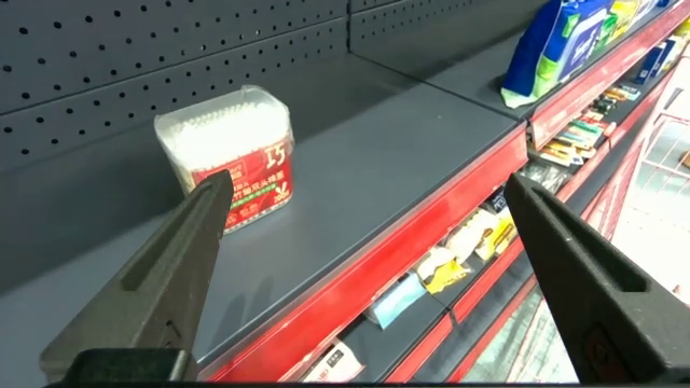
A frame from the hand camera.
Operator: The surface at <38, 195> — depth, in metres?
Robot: 0.350 m
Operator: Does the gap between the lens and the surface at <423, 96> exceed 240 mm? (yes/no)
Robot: yes
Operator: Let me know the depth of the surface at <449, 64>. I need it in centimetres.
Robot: 54.2 cm
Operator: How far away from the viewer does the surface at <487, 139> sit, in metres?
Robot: 0.385 m
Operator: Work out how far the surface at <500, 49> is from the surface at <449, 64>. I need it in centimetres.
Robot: 11.1 cm
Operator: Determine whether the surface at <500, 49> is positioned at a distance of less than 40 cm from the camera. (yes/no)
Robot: no
